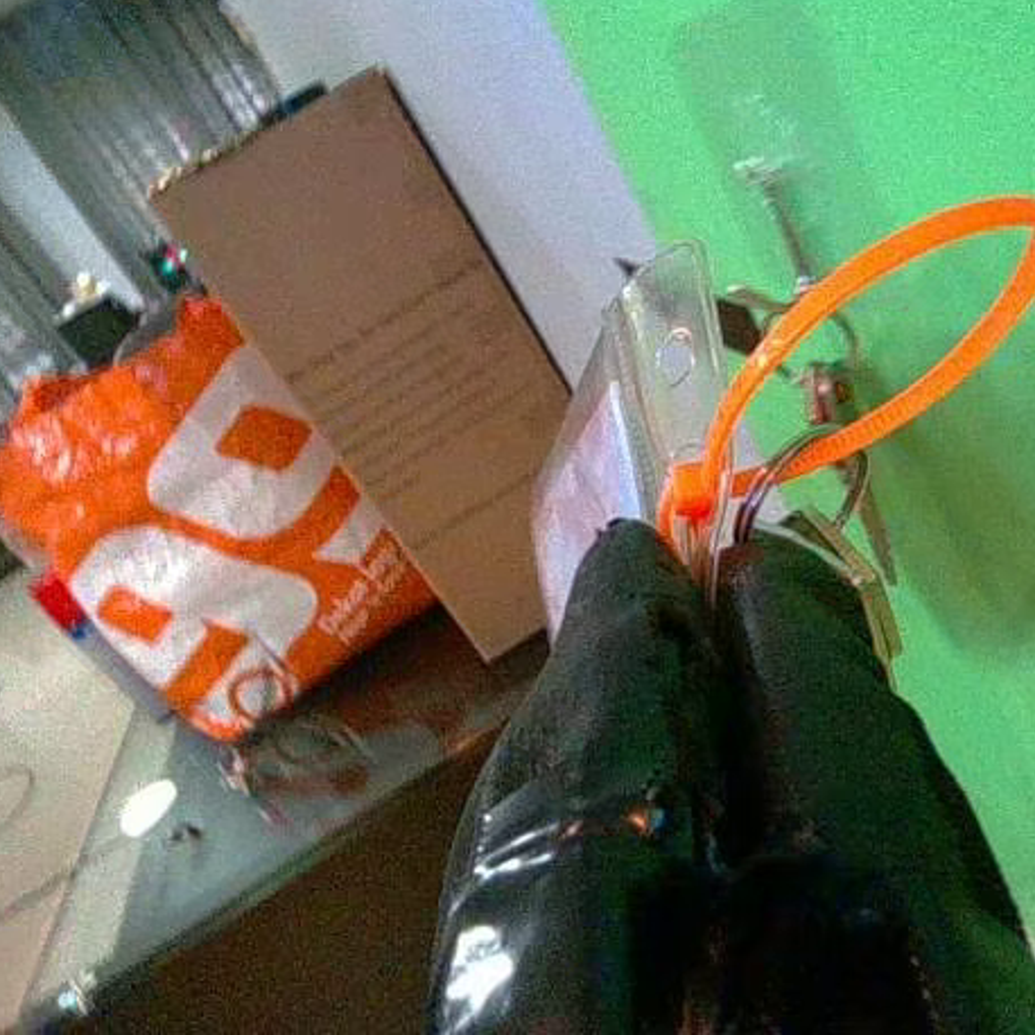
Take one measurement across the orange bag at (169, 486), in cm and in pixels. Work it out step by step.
Physical size ≈ 30.3 cm
Edges: (89, 376), (313, 683)
Size in pixels = √((313 - 89)² + (683 - 376)²) = 380 px
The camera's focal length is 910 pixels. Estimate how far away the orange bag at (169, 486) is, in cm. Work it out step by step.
Distance from the camera = focal length · physical size / size in pixels = 910 · 30.3 / 380 = 72.6 cm
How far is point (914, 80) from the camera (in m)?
0.110
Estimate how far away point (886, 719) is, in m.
0.068
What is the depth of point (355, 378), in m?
0.594
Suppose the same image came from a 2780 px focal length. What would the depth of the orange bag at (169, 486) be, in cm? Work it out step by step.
Distance from the camera = focal length · physical size / size in pixels = 2780 · 30.3 / 380 = 221.7 cm
